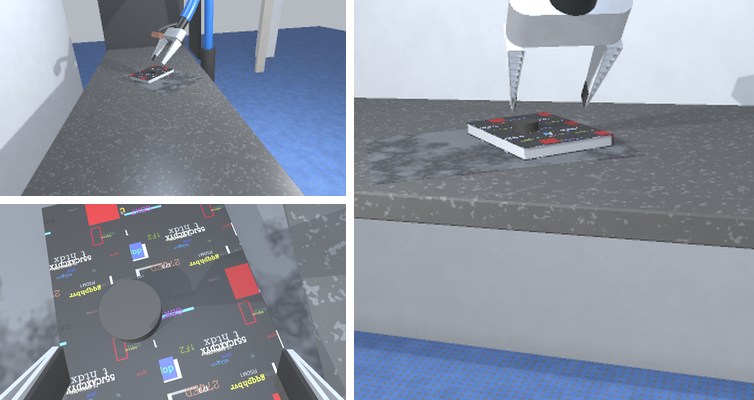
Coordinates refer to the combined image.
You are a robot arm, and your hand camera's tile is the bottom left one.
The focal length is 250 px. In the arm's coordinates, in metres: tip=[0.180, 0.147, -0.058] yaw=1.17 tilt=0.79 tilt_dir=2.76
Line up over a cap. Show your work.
Cap: at (131, 311)
Spot straight below the gripper: (174, 371)
Offset right in the picture: about -0.024 m
Offset up in the picture: about 0.030 m
Picture right, in the arm's axes = (cos(yaw), sin(yaw)) = (cos(1.17), sin(1.17)) = (0.390, 0.921)
Picture up, in the arm's axes = (-sin(yaw), cos(yaw)) = (-0.921, 0.390)
Move = offset right * picture right + offset up * picture up = -0.024 * (0.390, 0.921) + 0.030 * (-0.921, 0.390) = (-0.037, -0.010) m
Target = tip + move = (0.180, 0.147) + (-0.037, -0.010) = (0.143, 0.137) m
Length of the move = sqrt((-0.037)^2 + (-0.010)^2) = 0.038 m
Lined up already (within 0.02 m)? 0.038 >= 0.02, so no
